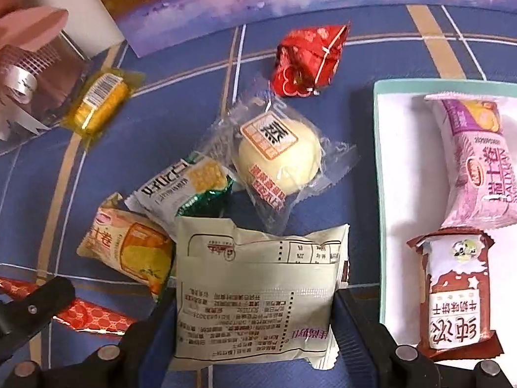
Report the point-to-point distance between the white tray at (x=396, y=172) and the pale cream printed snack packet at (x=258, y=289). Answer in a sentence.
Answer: I get 14.5 cm.
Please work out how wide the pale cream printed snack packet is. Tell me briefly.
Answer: Best guess: 5.7 cm.
